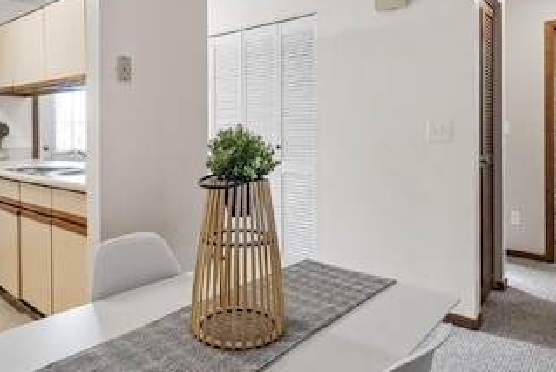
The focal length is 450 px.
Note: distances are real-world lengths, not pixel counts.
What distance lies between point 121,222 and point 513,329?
2304 mm

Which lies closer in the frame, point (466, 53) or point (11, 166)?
point (466, 53)

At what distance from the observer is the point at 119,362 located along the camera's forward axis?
1.02m

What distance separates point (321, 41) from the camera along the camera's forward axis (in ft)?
10.6

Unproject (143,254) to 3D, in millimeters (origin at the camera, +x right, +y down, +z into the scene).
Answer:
(-467, 224, 1566)

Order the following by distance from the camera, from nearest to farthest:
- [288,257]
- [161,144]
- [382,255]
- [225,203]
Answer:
[225,203] < [161,144] < [382,255] < [288,257]

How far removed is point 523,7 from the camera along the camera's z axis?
404 cm

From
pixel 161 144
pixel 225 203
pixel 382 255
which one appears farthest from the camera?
pixel 382 255

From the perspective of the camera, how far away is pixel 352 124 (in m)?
3.14

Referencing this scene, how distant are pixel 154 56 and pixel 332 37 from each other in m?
1.44

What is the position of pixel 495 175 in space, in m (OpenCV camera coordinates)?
(1.55, -0.10, 3.40)

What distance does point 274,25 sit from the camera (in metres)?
3.53

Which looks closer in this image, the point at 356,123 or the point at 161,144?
the point at 161,144

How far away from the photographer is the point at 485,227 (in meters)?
3.12

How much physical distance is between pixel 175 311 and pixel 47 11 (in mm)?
2743

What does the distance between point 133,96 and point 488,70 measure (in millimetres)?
2374

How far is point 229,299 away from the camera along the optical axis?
111cm

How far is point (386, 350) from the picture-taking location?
1.13 m

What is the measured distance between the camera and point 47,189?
2.55 m

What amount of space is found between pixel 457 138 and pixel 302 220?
52.8 inches

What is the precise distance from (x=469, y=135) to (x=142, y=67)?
73.2 inches

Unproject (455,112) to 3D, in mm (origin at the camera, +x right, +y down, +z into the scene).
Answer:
(1025, -445, 2685)

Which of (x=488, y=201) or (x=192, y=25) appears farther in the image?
(x=488, y=201)
